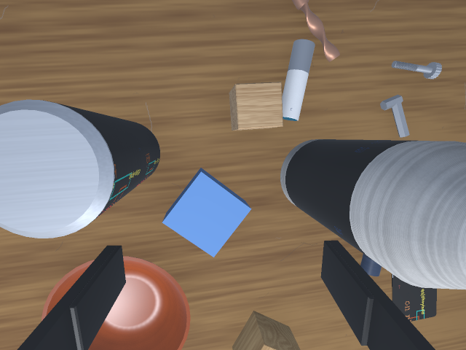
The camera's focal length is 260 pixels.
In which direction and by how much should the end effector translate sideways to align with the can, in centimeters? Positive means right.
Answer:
-5.8
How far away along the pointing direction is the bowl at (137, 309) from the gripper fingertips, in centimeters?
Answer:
10.1
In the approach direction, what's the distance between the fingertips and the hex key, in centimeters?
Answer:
13.9
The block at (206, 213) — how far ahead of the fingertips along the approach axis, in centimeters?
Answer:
9.1
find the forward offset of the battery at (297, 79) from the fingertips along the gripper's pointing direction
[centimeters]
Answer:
12.0
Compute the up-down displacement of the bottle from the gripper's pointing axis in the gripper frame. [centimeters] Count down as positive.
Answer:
-3.1
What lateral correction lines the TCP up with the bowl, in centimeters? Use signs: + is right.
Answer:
-8.2
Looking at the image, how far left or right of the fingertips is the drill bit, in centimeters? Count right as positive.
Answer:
+8.3
